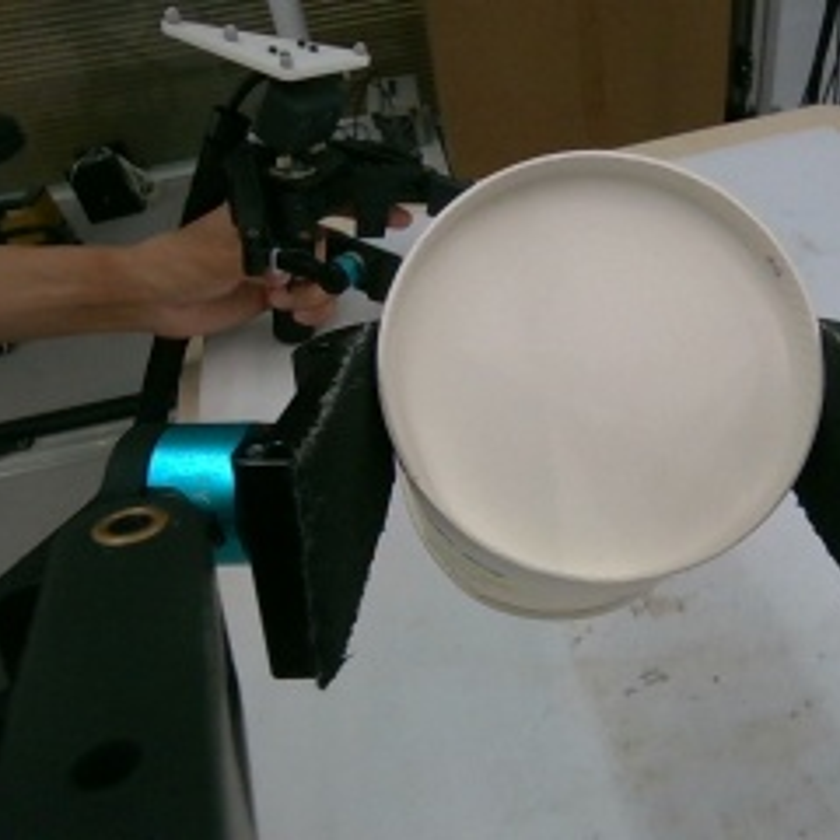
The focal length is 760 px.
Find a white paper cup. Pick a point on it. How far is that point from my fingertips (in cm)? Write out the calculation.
Where the fingertips would meet: pixel (591, 463), depth: about 11.2 cm
White paper cup: pixel (600, 337), depth: about 9.8 cm
Forward = object depth - fingertip depth = 9.8 - 11.2 = -1.4 cm
Right of the fingertips: about 0.0 cm
Down from the fingertips: about -1.7 cm
Distance = sqrt(forward^2 + right^2 + down^2) = sqrt((-1.4)^2 + 0.0^2 + (-1.7)^2) = 2.2 cm
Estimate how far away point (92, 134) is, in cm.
245.4
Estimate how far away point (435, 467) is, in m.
0.093
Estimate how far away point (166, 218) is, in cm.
231.4
